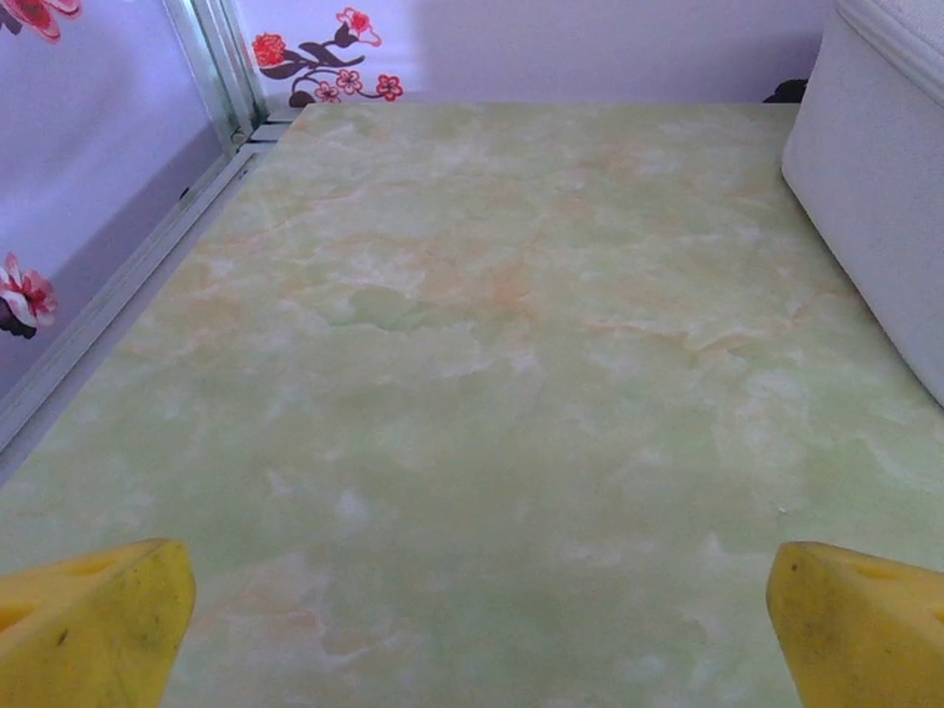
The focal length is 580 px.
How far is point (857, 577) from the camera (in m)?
0.076
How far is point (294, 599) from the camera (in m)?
0.175
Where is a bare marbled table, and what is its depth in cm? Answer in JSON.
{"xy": [443, 369], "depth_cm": 23.4}
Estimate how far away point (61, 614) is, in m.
0.067
